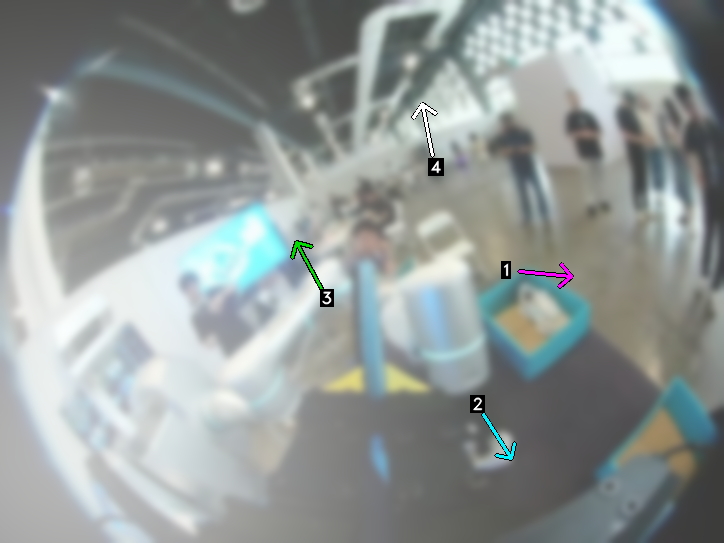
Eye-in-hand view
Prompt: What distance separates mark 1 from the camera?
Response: 1.75 metres

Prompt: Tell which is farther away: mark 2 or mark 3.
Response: Mark 3

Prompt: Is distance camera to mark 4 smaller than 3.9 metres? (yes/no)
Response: No

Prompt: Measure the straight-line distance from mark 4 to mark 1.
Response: 7.59 metres

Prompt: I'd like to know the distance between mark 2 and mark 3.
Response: 5.12 metres

